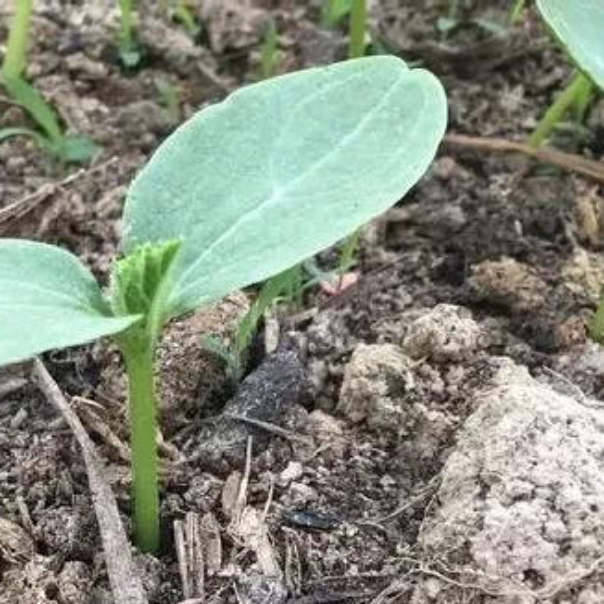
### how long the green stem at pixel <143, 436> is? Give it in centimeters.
2.5 centimeters

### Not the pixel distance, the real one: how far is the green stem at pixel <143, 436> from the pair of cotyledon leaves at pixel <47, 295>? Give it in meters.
0.022 meters

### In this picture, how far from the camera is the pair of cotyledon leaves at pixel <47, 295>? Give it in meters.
0.197 meters

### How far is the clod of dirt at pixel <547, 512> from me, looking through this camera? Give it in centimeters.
20.9 centimeters

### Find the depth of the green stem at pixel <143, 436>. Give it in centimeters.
21.0 centimeters

